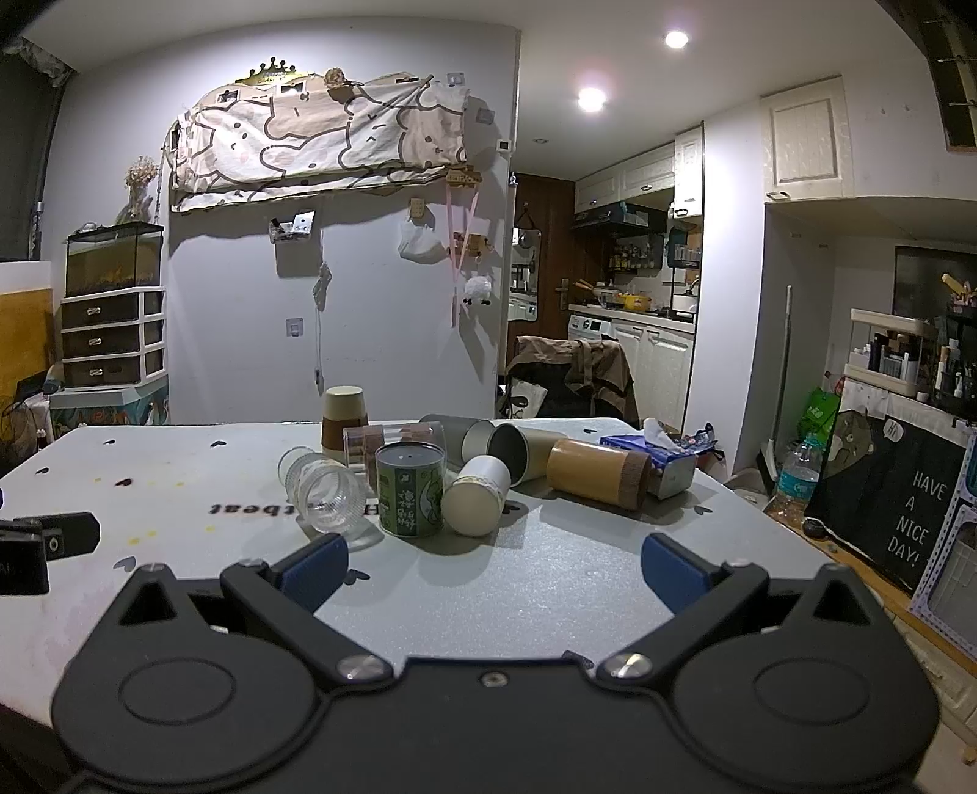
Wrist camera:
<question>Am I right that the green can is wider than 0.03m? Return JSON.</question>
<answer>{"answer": true}</answer>
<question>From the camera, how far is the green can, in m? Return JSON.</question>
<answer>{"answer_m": 0.434}</answer>
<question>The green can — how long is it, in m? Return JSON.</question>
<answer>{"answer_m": 0.100}</answer>
